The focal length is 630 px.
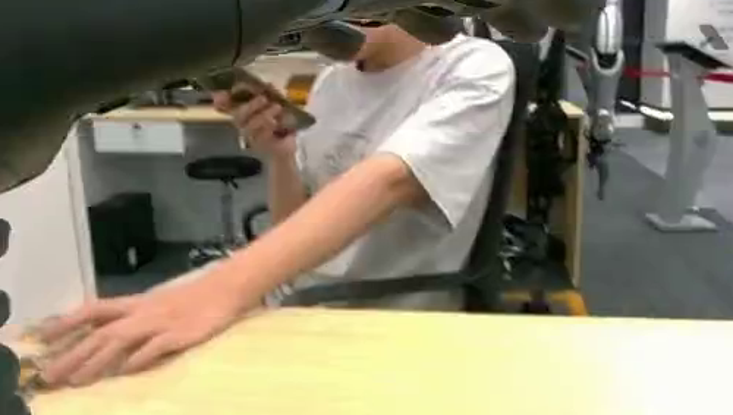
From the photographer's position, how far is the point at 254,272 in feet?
1.865

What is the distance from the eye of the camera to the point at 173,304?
21.06 inches

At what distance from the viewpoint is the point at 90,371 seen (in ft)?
1.590

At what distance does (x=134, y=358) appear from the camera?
0.496 metres

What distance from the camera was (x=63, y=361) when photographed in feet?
1.603

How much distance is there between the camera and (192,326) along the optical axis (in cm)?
52.9

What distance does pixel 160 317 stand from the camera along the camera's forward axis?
52.4cm

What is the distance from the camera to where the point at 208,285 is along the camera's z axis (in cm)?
55.3
